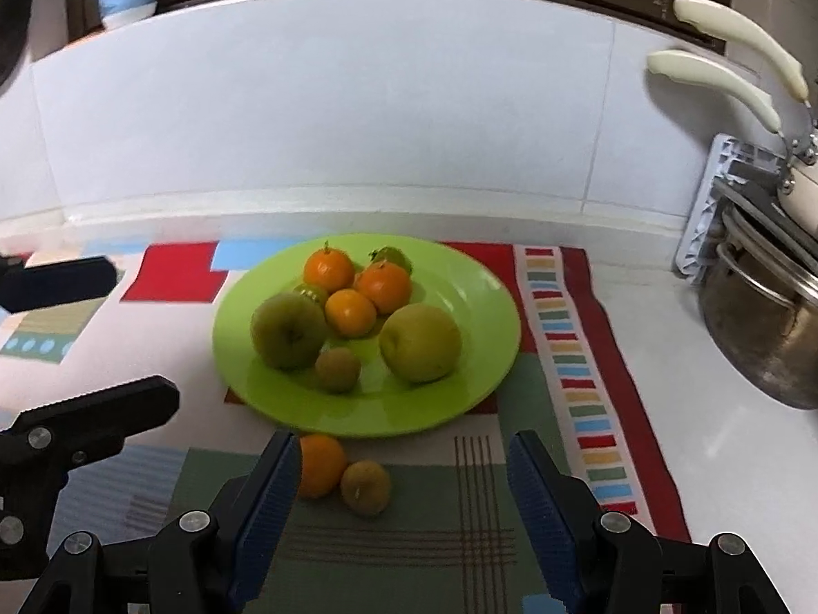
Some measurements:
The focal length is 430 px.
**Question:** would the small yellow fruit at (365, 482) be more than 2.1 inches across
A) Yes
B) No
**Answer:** B)

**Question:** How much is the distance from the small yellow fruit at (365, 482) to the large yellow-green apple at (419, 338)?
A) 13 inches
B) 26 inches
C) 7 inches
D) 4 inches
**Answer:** D)

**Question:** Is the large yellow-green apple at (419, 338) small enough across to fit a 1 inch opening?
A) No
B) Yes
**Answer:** A)

